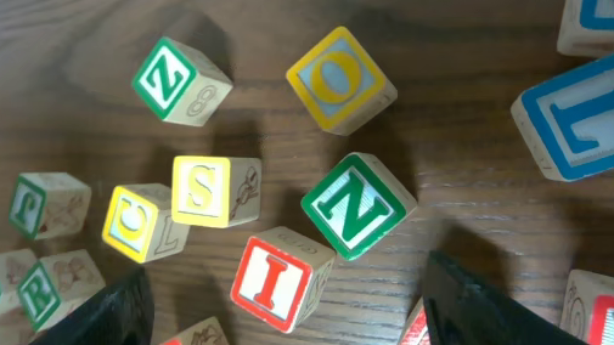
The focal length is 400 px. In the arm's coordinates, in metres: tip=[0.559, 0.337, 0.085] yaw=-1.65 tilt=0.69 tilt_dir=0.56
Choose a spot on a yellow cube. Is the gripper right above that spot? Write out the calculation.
Yellow cube: pixel (342, 85)
Spot straight below the gripper: (344, 261)
Gap right in the picture ≈ 0.002 m
Gap up in the picture ≈ 0.064 m
Picture right, in the arm's axes = (cos(yaw), sin(yaw)) = (cos(-1.65), sin(-1.65)) = (-0.079, -0.997)
Picture up, in the arm's axes = (-sin(yaw), cos(yaw)) = (0.997, -0.079)
Move = gap right · picture right + gap up · picture up = 0.002 · (-0.079, -0.997) + 0.064 · (0.997, -0.079) = (0.064, -0.007) m
Target = tip + move = (0.559, 0.337) + (0.064, -0.007) = (0.623, 0.330) m
Distance to move = √(0.064² + (-0.007)²) = 0.064 m
Lined up (within 0.02 m)? 0.064 ≥ 0.02, so no
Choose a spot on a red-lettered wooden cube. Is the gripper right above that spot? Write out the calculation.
Red-lettered wooden cube: pixel (287, 263)
Spot straight below the gripper: (344, 261)
Gap right in the picture ≈ -0.022 m
Gap up in the picture ≈ -0.003 m
Picture right, in the arm's axes = (cos(yaw), sin(yaw)) = (cos(-1.65), sin(-1.65)) = (-0.079, -0.997)
Picture up, in the arm's axes = (-sin(yaw), cos(yaw)) = (0.997, -0.079)
Move = gap right · picture right + gap up · picture up = -0.022 · (-0.079, -0.997) + (-0.003) · (0.997, -0.079) = (-0.001, 0.022) m
Target = tip + move = (0.559, 0.337) + (-0.001, 0.022) = (0.558, 0.359) m
Distance to move = √((-0.001)² + 0.022²) = 0.022 m
Lined up (within 0.02 m)? 0.022 ≥ 0.02, so no
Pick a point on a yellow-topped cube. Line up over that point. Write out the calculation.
Yellow-topped cube: pixel (214, 181)
Spot straight below the gripper: (344, 261)
Gap right in the picture ≈ -0.056 m
Gap up in the picture ≈ 0.029 m
Picture right, in the arm's axes = (cos(yaw), sin(yaw)) = (cos(-1.65), sin(-1.65)) = (-0.079, -0.997)
Picture up, in the arm's axes = (-sin(yaw), cos(yaw)) = (0.997, -0.079)
Move = gap right · picture right + gap up · picture up = -0.056 · (-0.079, -0.997) + 0.029 · (0.997, -0.079) = (0.033, 0.054) m
Target = tip + move = (0.559, 0.337) + (0.033, 0.054) = (0.592, 0.391) m
Distance to move = √(0.033² + 0.054²) = 0.063 m
Lined up before moving (within 0.02 m)? 0.063 ≥ 0.02, so no
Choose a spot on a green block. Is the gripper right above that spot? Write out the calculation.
Green block: pixel (355, 209)
Spot straight below the gripper: (344, 261)
Gap right in the picture ≈ 0.006 m
Gap up in the picture ≈ 0.018 m
Picture right, in the arm's axes = (cos(yaw), sin(yaw)) = (cos(-1.65), sin(-1.65)) = (-0.079, -0.997)
Picture up, in the arm's axes = (-sin(yaw), cos(yaw)) = (0.997, -0.079)
Move = gap right · picture right + gap up · picture up = 0.006 · (-0.079, -0.997) + 0.018 · (0.997, -0.079) = (0.017, -0.007) m
Target = tip + move = (0.559, 0.337) + (0.017, -0.007) = (0.576, 0.330) m
Distance to move = √(0.017² + (-0.007)²) = 0.018 m
Lined up (within 0.02 m)? 0.018 < 0.02, so yes
